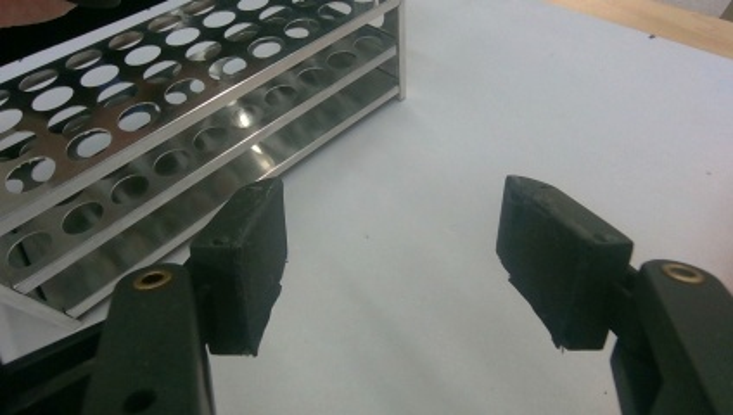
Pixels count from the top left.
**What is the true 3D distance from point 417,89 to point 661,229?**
Approximately 17.4 centimetres.

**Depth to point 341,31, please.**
I'd estimate 20.0 centimetres.

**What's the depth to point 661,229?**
Maybe 19.4 centimetres.

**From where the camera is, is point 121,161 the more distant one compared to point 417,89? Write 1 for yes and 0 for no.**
0

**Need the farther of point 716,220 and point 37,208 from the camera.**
Point 716,220, I'd say.

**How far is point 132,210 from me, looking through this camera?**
Close to 17.4 centimetres.

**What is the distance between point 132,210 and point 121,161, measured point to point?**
That's roughly 2.7 centimetres.

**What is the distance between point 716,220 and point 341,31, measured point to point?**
They're about 22.0 centimetres apart.

